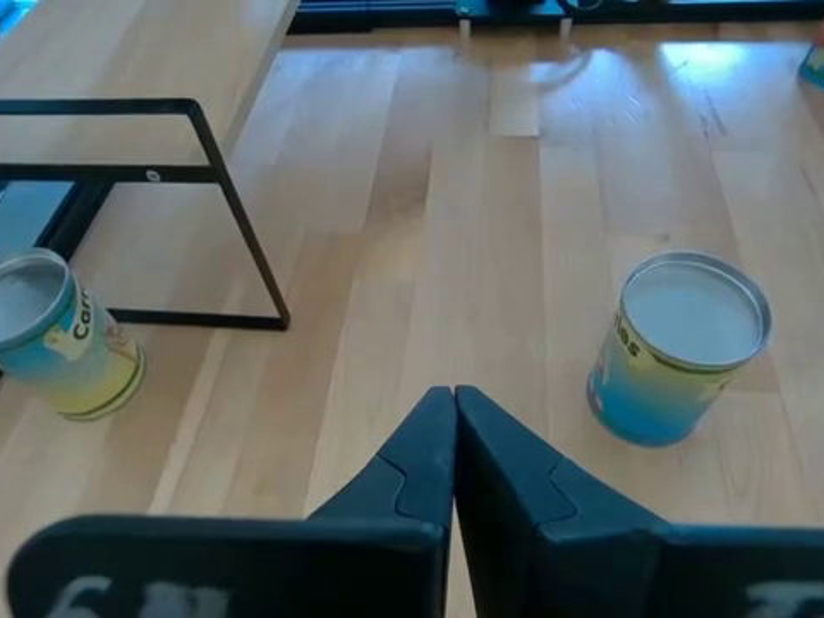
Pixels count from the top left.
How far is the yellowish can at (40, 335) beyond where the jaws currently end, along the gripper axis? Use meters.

Close to 0.182 meters.

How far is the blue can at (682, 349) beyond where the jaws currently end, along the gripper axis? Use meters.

Close to 0.140 meters.

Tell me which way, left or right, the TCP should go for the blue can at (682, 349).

Should be right.

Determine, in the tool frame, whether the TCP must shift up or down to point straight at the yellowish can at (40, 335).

The gripper should go down.

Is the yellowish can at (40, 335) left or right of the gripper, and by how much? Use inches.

Just about 8.1 inches to the left.

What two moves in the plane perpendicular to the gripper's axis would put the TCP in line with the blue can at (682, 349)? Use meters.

It's 0.122 meters to the right and 0.048 meters down in the gripper's frame.

